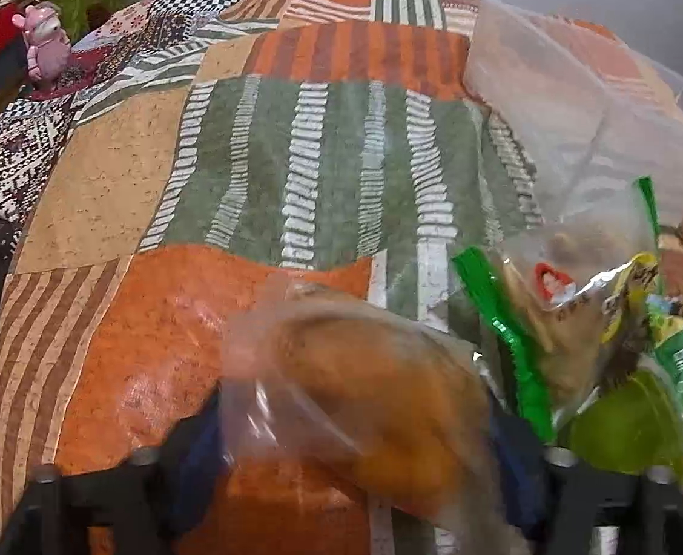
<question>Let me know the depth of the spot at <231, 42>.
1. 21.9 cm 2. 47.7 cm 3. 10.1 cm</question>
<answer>1</answer>
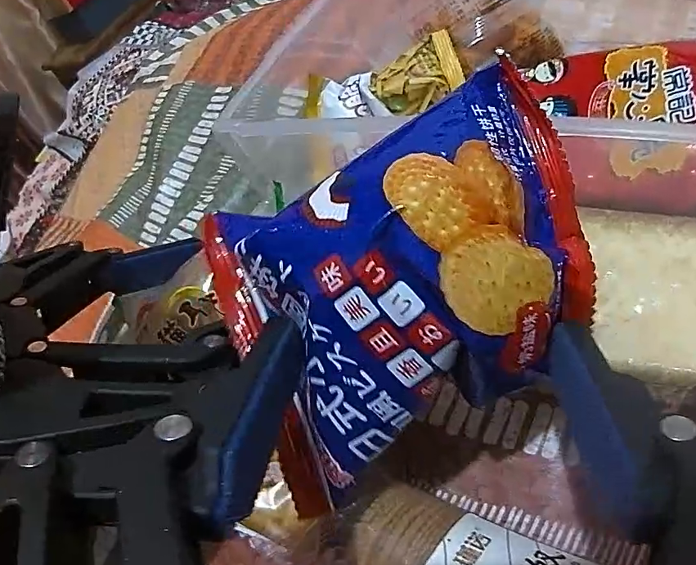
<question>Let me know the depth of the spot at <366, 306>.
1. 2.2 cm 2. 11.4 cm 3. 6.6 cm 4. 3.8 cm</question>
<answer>2</answer>
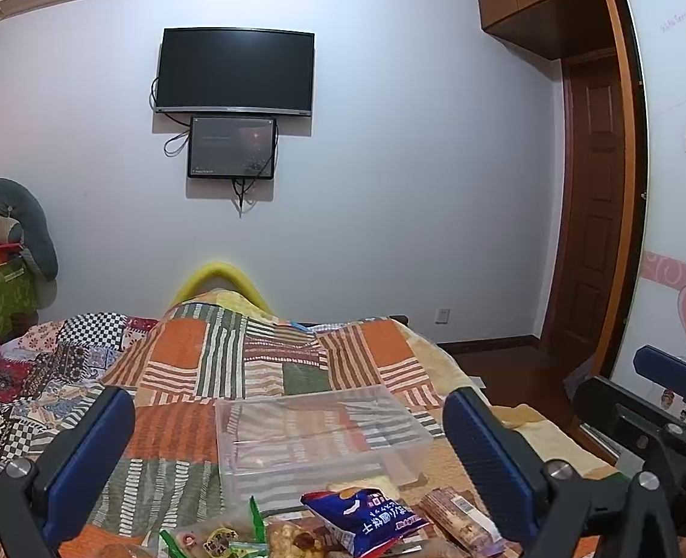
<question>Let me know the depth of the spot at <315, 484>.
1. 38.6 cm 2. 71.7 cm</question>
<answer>1</answer>
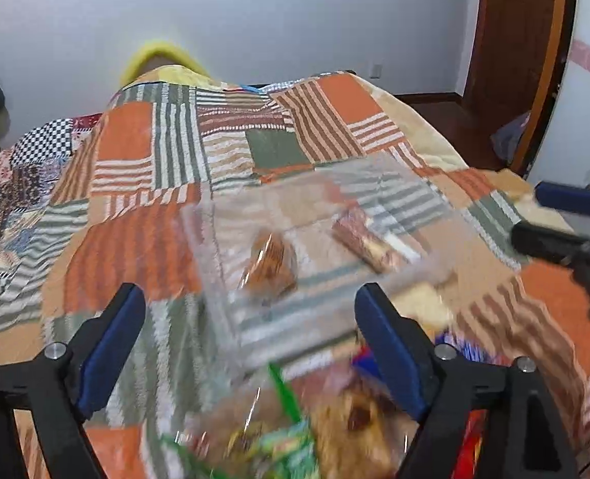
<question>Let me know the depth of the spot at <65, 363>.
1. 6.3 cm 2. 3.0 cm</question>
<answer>1</answer>
